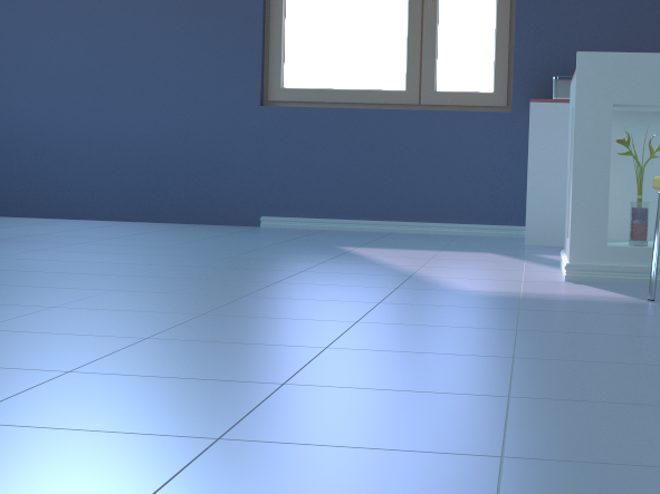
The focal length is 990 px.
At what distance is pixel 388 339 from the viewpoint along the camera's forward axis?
7.17ft

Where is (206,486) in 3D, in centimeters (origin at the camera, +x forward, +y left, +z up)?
(119, 14, -28)

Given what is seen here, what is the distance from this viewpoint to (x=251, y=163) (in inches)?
232

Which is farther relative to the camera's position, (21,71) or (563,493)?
(21,71)

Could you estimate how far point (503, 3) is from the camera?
556 centimetres

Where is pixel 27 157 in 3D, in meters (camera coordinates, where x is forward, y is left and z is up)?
(6.17, 1.82, 0.54)

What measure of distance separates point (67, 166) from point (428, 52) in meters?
2.28

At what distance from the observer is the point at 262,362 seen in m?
1.91

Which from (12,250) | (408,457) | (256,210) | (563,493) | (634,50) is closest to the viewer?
(563,493)

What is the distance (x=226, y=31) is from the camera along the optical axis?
231 inches

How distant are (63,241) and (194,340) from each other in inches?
102

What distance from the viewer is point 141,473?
124 centimetres

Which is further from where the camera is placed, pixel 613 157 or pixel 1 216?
pixel 1 216

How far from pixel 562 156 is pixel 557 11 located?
102 centimetres

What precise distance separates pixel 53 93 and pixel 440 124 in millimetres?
2347

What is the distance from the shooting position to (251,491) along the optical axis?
1.17m

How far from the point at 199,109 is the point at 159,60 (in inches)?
14.9

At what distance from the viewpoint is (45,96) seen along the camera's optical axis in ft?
20.1

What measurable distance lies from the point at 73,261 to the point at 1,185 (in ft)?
9.06

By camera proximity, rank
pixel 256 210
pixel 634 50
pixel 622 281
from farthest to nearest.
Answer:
pixel 256 210 → pixel 634 50 → pixel 622 281

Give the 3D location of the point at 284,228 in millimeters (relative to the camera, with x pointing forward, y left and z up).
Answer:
(5868, 265, 113)

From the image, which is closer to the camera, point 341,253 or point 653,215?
point 653,215

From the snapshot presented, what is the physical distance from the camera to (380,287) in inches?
123
